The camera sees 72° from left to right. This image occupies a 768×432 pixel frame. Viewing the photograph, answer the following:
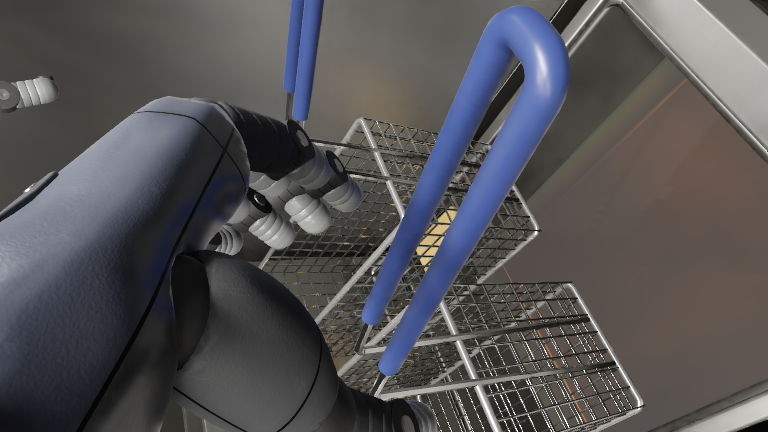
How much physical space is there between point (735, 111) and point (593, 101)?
0.259 metres

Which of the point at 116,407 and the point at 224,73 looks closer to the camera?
the point at 116,407

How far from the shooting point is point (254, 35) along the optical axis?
515 mm

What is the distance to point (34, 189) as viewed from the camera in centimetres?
9.5

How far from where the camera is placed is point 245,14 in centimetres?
49.4

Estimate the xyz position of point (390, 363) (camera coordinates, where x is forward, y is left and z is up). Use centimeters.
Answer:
(28.6, -0.4, -8.0)

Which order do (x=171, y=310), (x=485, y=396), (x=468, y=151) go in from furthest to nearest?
(x=468, y=151)
(x=485, y=396)
(x=171, y=310)

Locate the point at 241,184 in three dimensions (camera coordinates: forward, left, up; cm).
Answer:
(12.5, 3.4, 0.7)

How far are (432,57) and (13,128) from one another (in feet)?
1.440

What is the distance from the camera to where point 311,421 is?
11.2 cm

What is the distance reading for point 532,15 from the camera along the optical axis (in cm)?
14.6

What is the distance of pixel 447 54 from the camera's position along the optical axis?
24.45 inches

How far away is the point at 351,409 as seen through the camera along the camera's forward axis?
0.124 metres

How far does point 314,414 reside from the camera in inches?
4.39

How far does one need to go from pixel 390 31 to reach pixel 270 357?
20.40 inches

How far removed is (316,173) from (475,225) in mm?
60

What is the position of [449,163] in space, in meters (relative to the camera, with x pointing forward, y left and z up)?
(0.200, -0.025, 0.020)

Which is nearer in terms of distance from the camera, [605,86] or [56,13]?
[56,13]

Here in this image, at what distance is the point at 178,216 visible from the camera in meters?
0.099

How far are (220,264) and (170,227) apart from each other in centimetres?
1.1

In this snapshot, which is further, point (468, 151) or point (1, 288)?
point (468, 151)

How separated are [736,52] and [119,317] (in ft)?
1.795

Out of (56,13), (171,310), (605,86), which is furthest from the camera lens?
(605,86)
